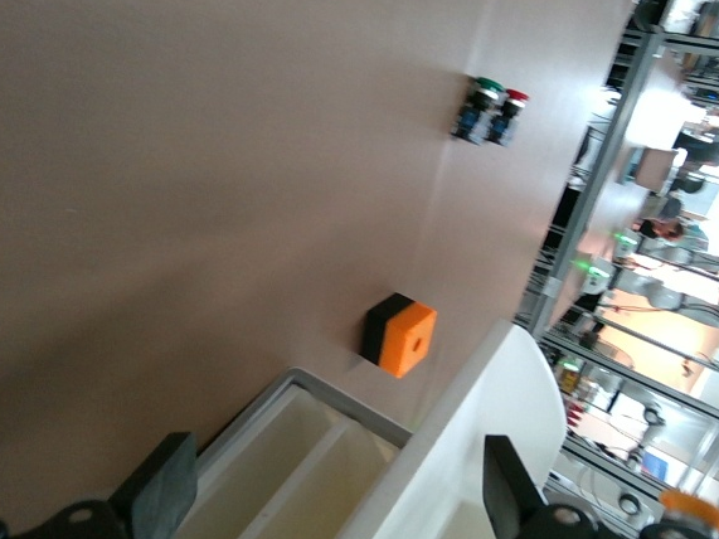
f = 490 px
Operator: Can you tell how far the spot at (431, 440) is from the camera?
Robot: 26.8 cm.
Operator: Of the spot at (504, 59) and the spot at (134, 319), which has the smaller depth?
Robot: The spot at (134, 319).
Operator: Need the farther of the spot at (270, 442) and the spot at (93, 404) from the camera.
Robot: The spot at (270, 442).
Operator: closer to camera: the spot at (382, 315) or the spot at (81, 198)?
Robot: The spot at (81, 198).
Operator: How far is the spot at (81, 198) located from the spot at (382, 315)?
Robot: 40.4 cm.
